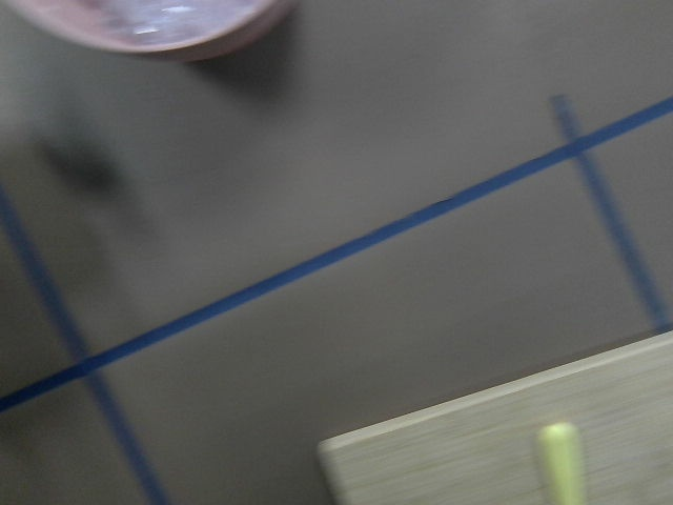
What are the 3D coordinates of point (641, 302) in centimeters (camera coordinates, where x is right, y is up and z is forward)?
(21.6, -3.3, 34.6)

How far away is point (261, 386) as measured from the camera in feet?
1.152

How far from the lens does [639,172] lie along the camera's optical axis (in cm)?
34.2

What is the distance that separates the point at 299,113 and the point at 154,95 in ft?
0.335

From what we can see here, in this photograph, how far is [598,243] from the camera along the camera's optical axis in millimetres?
345

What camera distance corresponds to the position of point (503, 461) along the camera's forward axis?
0.335 m

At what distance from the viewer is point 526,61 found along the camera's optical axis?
33.8 cm

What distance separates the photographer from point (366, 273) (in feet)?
1.140

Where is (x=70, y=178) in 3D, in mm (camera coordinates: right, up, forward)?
(-188, 54, 345)

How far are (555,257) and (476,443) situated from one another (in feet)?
0.462

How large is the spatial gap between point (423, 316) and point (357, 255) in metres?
0.064

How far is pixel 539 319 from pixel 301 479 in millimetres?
206

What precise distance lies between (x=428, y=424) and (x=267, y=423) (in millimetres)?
114

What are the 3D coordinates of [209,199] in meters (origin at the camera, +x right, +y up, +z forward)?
(-0.090, 0.040, 0.346)

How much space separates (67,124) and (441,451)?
1.134ft

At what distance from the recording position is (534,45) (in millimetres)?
338

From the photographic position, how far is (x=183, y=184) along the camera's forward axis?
13.58 inches

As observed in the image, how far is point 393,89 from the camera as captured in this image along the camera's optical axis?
340 mm
